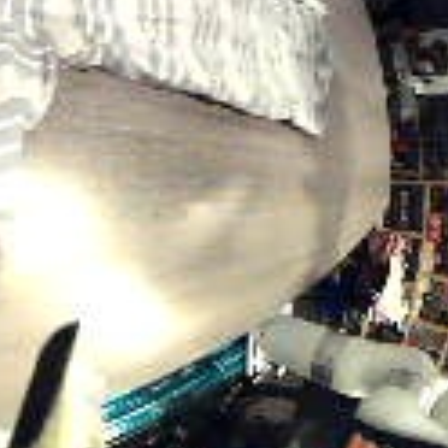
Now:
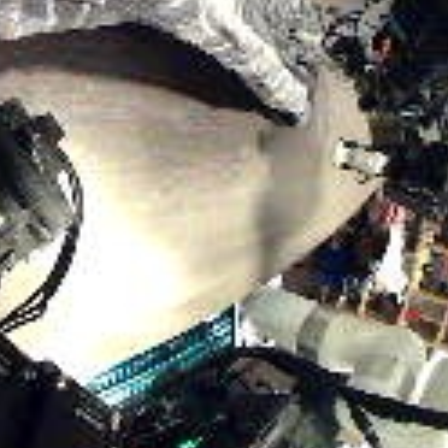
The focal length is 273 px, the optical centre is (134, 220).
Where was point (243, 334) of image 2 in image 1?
[255, 361]
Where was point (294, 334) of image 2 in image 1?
[306, 359]
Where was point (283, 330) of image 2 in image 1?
[295, 356]
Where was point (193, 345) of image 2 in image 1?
[204, 373]
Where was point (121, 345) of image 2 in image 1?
[143, 369]
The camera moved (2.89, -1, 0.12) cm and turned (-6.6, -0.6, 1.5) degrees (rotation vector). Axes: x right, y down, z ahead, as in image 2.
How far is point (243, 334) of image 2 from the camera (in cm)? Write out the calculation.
In image 1: (255, 361)
Lens distortion: too large to triangulate
Depth ≈ 49.3 cm
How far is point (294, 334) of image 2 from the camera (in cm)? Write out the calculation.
In image 1: (306, 359)
Lens distortion: too large to triangulate
Depth ≈ 38.6 cm
